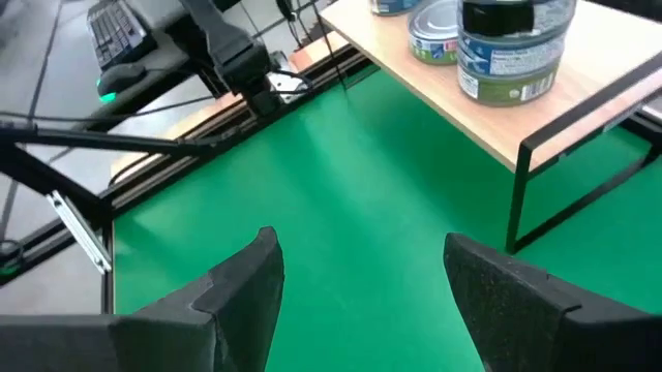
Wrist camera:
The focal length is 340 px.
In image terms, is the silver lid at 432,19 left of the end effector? No
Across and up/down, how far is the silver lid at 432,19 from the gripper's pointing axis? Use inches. Move 3.6 in right and 3.9 in up.
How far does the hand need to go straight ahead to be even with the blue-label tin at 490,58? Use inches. The blue-label tin at 490,58: 7.4 in.
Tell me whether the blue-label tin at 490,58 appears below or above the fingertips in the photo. In the photo, the blue-label tin at 490,58 is above the fingertips.
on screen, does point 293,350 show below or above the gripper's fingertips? Point 293,350 appears below the gripper's fingertips in the image.
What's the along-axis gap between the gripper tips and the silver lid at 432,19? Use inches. About 11.8 in along the axis.
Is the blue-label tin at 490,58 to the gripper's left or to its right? Should be right.
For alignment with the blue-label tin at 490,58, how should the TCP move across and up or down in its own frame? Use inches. It's 4.4 in right and 2.3 in up.
